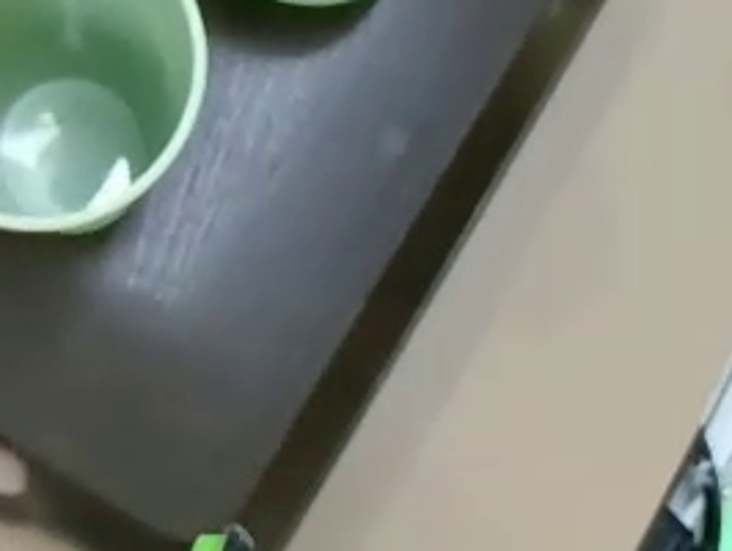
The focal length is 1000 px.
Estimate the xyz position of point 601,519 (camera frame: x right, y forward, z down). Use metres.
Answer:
(0.111, 0.462, 0.118)

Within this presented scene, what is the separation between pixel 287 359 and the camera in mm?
425

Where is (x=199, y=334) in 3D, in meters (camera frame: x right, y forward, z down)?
(-0.070, 0.416, 0.025)

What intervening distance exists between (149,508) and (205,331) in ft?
0.257

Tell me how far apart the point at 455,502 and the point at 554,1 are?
0.784 ft

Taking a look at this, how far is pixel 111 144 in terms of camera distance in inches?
16.00

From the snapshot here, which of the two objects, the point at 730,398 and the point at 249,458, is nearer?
the point at 249,458

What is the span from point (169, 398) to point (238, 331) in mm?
40

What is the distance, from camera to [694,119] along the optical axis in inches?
18.97

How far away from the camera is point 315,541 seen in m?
0.430

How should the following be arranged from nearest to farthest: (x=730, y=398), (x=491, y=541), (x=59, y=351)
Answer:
(x=59, y=351)
(x=491, y=541)
(x=730, y=398)

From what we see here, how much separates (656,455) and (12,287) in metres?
0.307

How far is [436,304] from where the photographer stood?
446 mm

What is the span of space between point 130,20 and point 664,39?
285 mm

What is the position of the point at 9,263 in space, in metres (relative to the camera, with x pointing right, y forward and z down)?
(-0.148, 0.398, -0.003)

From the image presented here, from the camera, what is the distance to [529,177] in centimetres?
45.9

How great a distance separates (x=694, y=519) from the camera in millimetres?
608

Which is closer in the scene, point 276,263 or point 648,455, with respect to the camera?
point 276,263

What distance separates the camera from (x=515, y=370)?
455mm

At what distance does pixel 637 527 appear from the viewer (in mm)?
466

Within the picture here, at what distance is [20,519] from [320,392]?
0.137m

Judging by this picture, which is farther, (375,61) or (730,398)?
(730,398)

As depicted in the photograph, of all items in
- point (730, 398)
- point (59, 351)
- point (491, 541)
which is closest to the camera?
point (59, 351)
